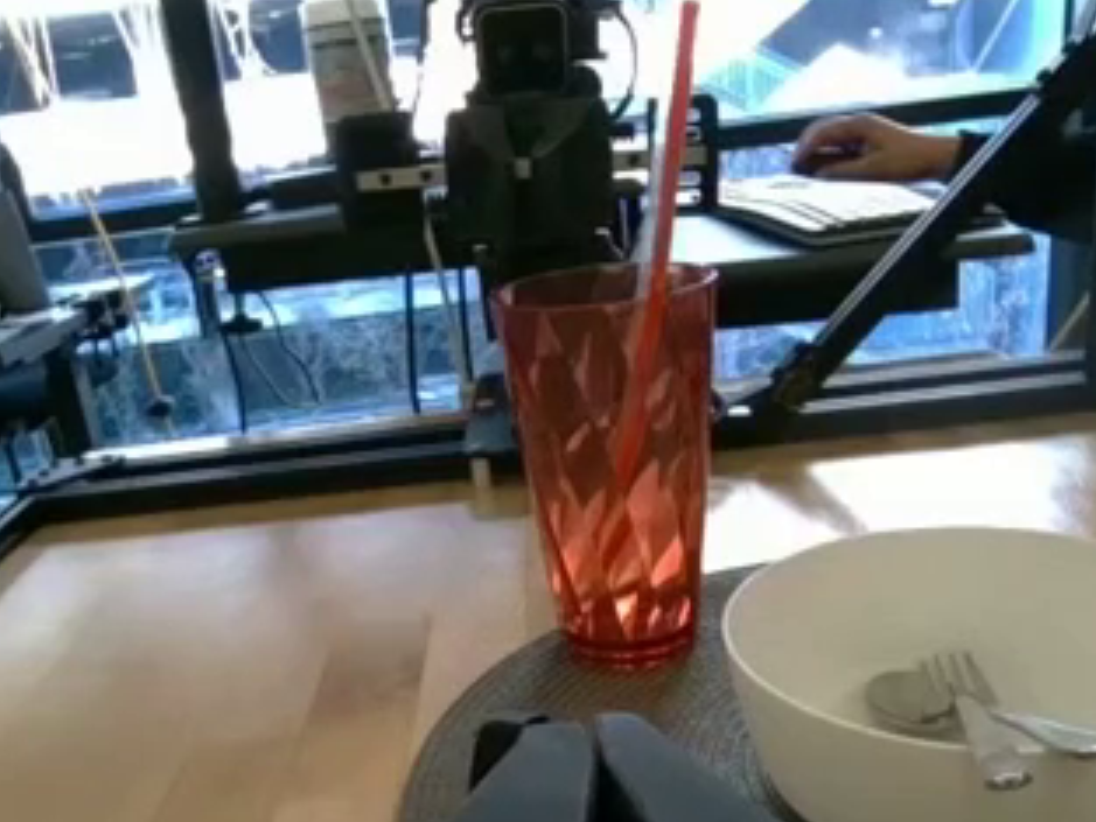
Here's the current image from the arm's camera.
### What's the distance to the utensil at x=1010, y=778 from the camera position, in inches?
around 11.0 inches

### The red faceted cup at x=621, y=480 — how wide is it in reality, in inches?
around 2.8 inches

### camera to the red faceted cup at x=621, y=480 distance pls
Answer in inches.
around 17.6 inches

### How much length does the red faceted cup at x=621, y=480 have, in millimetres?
around 169 millimetres

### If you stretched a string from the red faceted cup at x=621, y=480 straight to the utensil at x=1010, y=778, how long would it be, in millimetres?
around 202 millimetres

